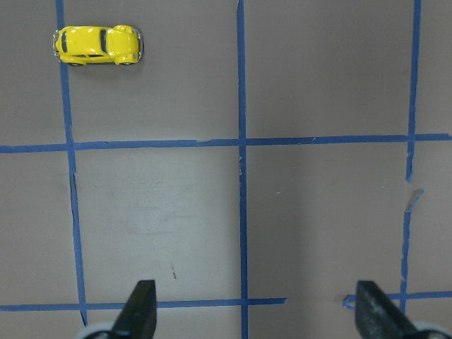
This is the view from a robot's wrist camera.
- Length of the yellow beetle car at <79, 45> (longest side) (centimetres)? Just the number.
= 11.4
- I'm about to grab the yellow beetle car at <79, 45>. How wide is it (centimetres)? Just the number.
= 4.4
